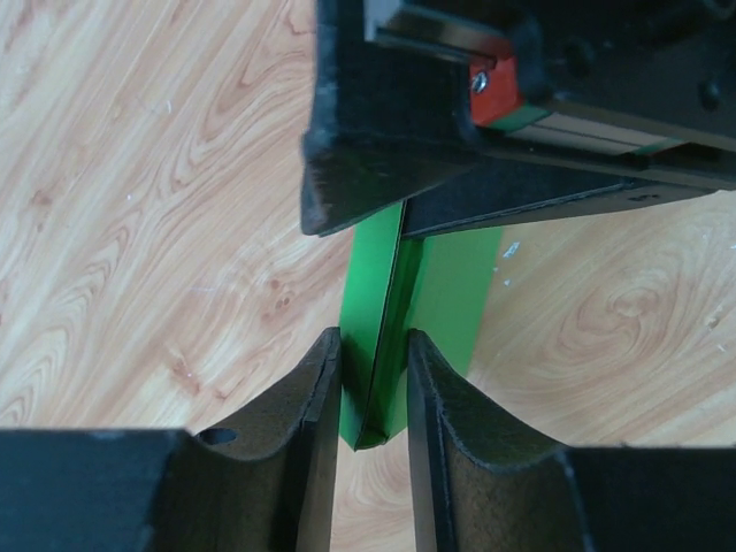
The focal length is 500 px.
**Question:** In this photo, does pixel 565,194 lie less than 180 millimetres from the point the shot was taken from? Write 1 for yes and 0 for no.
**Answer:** 1

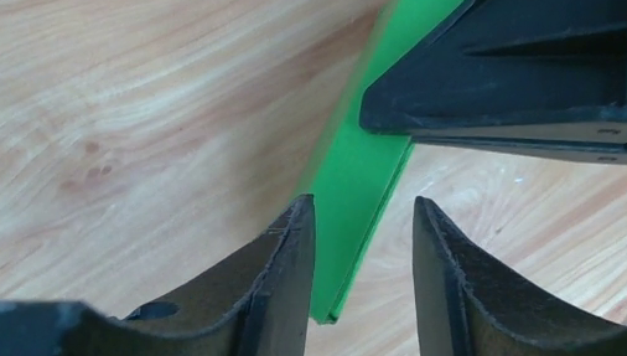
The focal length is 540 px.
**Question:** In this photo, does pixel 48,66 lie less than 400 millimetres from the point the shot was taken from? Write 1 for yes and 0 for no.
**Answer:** 1

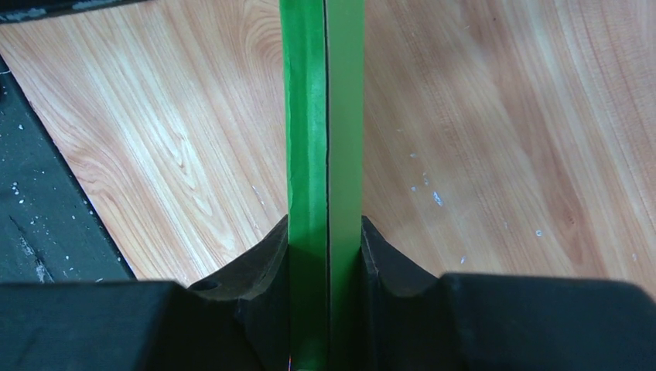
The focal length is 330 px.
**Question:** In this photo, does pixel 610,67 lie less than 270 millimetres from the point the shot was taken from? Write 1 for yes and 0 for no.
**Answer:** 1

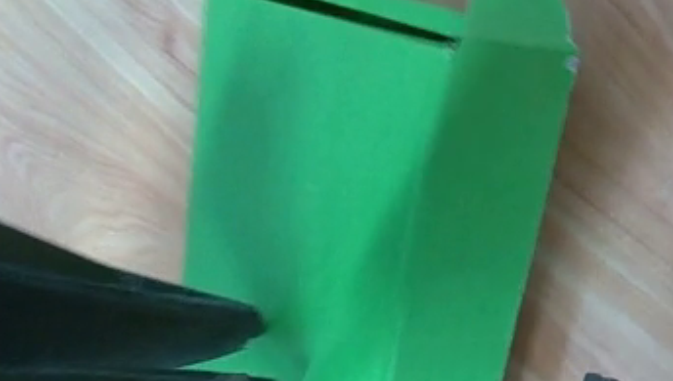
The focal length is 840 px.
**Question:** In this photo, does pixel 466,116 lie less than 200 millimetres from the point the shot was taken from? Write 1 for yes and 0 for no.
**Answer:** 1

